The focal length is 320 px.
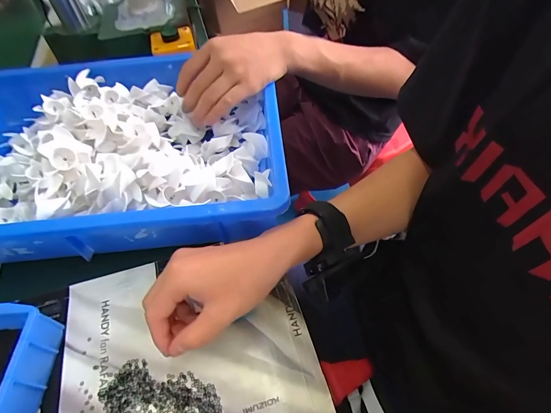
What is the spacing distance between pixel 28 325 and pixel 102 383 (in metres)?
0.079

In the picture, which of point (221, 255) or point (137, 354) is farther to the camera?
point (137, 354)

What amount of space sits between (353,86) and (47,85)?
440 millimetres

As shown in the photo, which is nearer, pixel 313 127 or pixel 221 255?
pixel 221 255

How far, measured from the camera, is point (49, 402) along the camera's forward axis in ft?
0.908

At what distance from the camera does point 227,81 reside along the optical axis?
0.370 m

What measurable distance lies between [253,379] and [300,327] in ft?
0.201

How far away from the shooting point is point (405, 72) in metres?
0.461

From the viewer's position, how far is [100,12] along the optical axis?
0.659 meters

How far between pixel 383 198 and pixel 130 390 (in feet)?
1.001

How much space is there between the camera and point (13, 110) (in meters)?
0.483

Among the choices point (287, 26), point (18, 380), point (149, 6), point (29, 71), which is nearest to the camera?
point (18, 380)

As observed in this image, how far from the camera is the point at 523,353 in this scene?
234 mm

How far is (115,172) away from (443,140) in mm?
325

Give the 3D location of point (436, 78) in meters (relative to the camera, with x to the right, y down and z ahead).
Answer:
(0.164, -0.131, 0.325)

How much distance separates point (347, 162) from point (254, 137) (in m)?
0.373

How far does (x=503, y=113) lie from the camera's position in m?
0.220

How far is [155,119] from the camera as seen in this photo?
0.439m

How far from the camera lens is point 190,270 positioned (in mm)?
252

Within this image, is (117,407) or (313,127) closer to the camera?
(117,407)

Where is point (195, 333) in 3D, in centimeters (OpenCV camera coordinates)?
(-6.4, 10.2, 25.7)

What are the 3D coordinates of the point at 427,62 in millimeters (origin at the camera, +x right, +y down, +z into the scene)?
(164, -155, 344)

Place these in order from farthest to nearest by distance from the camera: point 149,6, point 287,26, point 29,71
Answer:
point 287,26 → point 149,6 → point 29,71
